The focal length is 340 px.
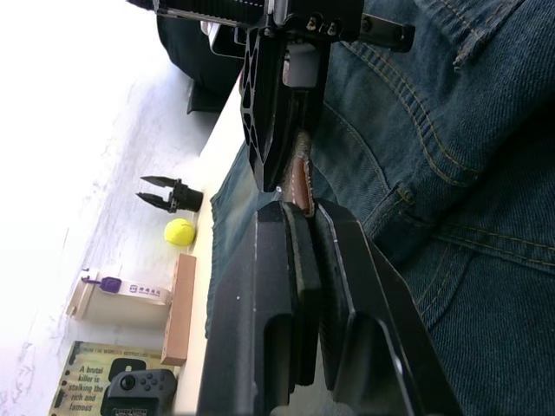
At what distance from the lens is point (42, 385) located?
20.34 inches

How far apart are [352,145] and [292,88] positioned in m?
0.104

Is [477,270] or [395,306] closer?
[395,306]

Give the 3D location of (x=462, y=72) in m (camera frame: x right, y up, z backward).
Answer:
(0.086, 0.061, -0.153)

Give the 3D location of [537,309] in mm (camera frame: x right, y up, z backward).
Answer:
(92, -37, -117)

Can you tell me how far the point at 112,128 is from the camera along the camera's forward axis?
876mm

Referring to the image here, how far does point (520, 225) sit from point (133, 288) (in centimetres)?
58.2

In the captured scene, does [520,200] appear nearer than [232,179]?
Yes

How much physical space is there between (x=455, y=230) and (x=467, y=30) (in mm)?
93

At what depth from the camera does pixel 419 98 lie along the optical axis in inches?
7.36

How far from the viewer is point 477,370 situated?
0.423 feet

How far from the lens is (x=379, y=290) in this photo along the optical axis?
6.2 centimetres

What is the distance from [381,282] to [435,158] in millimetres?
112

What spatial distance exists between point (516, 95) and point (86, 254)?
0.739 metres

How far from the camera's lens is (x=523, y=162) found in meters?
0.136

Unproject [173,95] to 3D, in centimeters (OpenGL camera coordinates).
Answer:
(-31.9, 34.4, -105.5)

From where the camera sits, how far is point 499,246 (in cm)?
13.5

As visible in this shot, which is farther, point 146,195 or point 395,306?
point 146,195

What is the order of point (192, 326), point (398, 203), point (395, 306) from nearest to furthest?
point (395, 306) < point (398, 203) < point (192, 326)

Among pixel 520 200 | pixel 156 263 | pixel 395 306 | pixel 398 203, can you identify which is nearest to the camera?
pixel 395 306

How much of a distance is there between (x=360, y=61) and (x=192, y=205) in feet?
1.884

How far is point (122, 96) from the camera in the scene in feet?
3.126

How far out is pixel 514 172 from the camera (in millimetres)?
138
